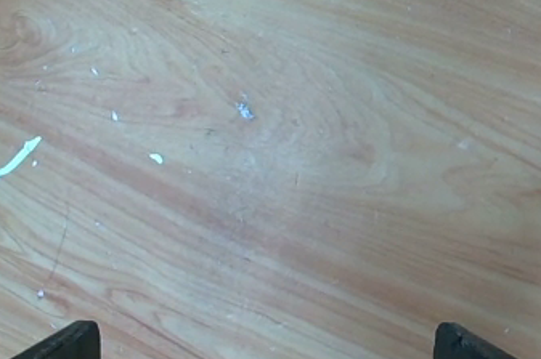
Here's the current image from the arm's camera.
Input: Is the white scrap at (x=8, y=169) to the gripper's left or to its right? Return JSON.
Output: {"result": "left"}
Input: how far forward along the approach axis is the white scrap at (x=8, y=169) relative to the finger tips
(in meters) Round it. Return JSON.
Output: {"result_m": 0.13}
